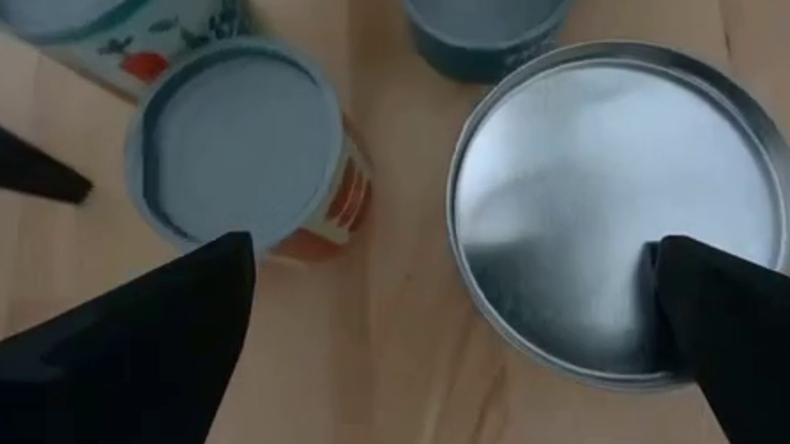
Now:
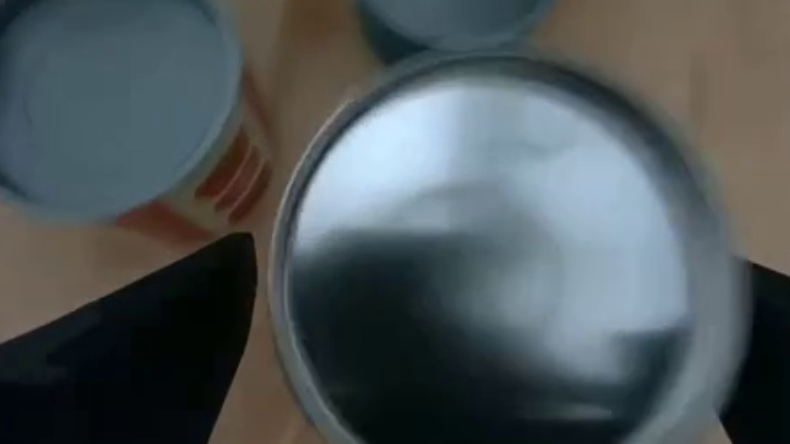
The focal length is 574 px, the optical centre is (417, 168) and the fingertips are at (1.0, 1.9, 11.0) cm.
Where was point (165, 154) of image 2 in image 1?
[298, 191]
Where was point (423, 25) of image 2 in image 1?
[470, 33]
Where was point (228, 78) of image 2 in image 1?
[333, 119]
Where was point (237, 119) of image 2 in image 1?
[346, 149]
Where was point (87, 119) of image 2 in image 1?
[232, 175]
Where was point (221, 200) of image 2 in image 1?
[342, 218]
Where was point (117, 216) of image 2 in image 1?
[271, 247]
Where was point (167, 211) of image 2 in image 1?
[309, 235]
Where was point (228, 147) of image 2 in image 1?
[343, 174]
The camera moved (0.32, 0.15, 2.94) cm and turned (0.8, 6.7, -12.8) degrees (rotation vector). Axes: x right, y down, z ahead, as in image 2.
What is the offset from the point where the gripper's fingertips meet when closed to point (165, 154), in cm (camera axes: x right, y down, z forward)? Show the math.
Match in image 1: (298, 191)
Lens distortion: small
Without the rotation = (298, 191) rotated by (-0.8, -6.7, 12.8) degrees = (223, 164)
Shift in x = 223 - 165 = 58 px
Pixels from centre = 223 - 417 = -194 px
Depth = (focal length × move right - pixels from centre × move ahead) / shift = (574 × 0.32 - (-194) × 2.94) / 58 = (183.68 - (-570.36)) / 58 = 754.04 / 58 = 13.0 cm
Right of the camera = (x - centre x) × depth / focal length = (165 - 417) × 13.0 / 574 = -5.7 cm
Down from the camera = (y - centre y) × depth / focal length = (154 - 168) × 13.0 / 574 = -0.3 cm
Offset = (right, down, depth) - fingertips = (-5.7, -0.3, 13.0) - (1.0, 1.9, 11.0) = (-6.7, -2.2, 2.0) cm
Between the fingers? no
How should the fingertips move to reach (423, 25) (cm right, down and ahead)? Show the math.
Match in image 1: (470, 33)
Lens distortion: small
Without the rotation = (470, 33) rotated by (-0.8, -6.7, 12.8) degrees = (431, 50)
Shift in y = 50 - 25 = 25 px
Pixels from centre = 50 - 168 = -118 px
Depth = (focal length × move down - pixels from centre × move ahead) / shift = (574 × 0.15 - (-118) × 2.94) / 25 = (86.1 - (-346.92)) / 25 = 433.02 / 25 = 17.3 cm
Right of the camera = (x - centre x) × depth / focal length = (423 - 417) × 17.3 / 574 = 0.2 cm
Down from the camera = (y - centre y) × depth / focal length = (25 - 168) × 17.3 / 574 = -4.3 cm
Offset = (right, down, depth) - fingertips = (0.2, -4.3, 17.3) - (1.0, 1.9, 11.0) = (-0.8, -6.2, 6.3) cm
Between the fingers? no
